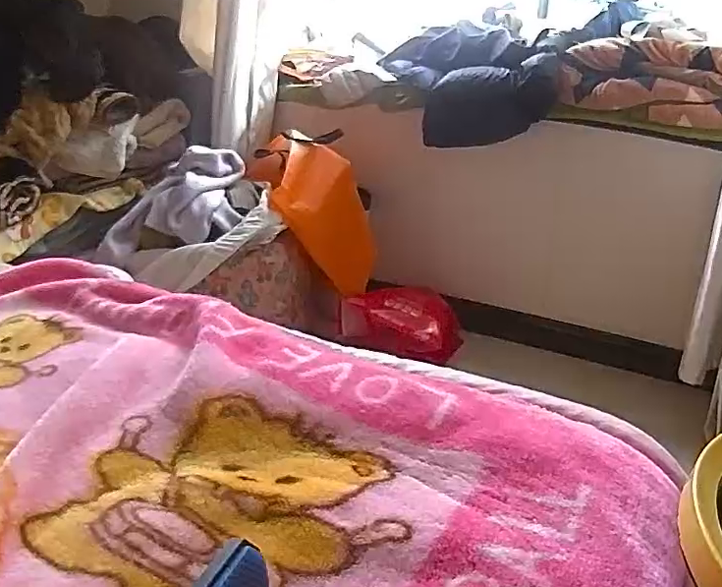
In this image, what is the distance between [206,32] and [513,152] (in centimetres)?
106.4

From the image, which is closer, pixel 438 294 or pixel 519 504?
pixel 519 504

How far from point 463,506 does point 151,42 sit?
6.387ft

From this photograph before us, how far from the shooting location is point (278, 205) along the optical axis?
1549mm

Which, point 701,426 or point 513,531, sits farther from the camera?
point 701,426

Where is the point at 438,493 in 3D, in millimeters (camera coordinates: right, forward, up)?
(45, 348, -119)

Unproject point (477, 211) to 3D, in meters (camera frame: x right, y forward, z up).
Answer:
(0.319, 1.660, 0.230)

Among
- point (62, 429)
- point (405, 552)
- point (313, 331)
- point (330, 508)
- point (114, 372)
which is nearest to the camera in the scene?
point (405, 552)

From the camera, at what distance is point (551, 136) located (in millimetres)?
1484

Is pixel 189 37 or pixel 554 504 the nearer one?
pixel 554 504

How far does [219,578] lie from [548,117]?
1.549m

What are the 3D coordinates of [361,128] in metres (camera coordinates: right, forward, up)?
(-0.012, 1.794, 0.498)

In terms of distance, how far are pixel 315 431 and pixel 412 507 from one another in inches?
4.13

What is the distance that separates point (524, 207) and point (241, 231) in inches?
29.28

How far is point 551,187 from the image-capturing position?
1526 mm

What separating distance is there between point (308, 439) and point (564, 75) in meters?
1.316

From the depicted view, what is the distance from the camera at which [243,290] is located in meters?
1.513

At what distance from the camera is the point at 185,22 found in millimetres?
1829

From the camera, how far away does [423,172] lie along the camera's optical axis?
1718 mm

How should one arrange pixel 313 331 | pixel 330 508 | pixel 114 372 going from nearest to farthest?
pixel 330 508, pixel 114 372, pixel 313 331

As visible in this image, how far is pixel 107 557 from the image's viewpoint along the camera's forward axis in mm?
284

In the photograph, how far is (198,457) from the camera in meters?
0.386

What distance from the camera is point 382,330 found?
1.591 meters
